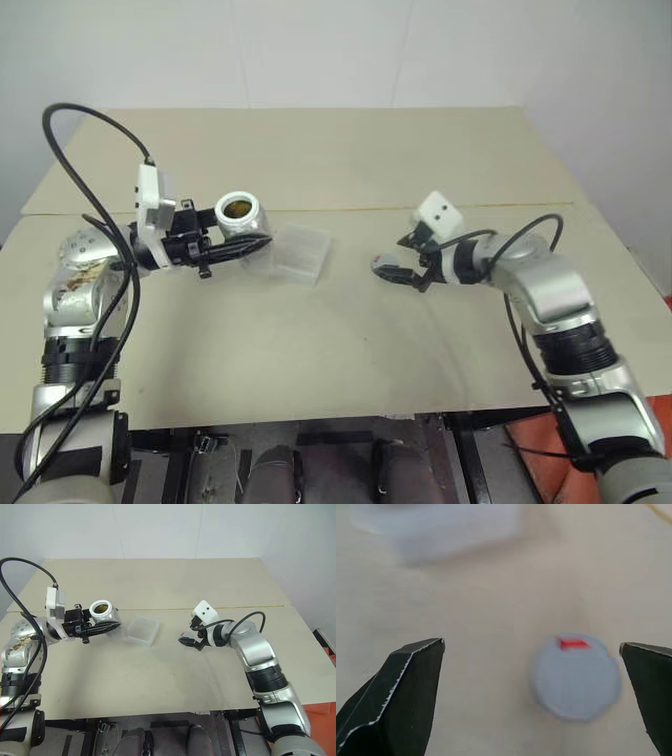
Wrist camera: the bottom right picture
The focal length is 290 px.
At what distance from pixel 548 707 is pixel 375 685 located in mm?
107

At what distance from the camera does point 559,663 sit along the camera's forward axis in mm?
167

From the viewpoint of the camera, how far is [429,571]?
0.205m

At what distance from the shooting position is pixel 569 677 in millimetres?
163

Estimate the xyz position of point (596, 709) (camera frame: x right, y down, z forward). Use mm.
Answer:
(49, 42, 152)

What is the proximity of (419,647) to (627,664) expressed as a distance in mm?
68

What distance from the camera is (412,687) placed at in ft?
0.239

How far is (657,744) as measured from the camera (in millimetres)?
80

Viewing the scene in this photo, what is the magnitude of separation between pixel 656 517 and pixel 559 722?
0.187 metres

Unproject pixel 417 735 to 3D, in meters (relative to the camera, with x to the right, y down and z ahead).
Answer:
(-0.022, 0.027, 0.075)

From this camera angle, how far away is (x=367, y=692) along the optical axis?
0.213 feet

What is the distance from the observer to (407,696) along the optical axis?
0.229 feet

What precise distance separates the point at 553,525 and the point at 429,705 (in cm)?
18.1

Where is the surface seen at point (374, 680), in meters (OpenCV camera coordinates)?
(-0.030, 0.012, 0.067)

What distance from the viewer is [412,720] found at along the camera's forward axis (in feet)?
0.237

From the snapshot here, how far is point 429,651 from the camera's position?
3.43 inches
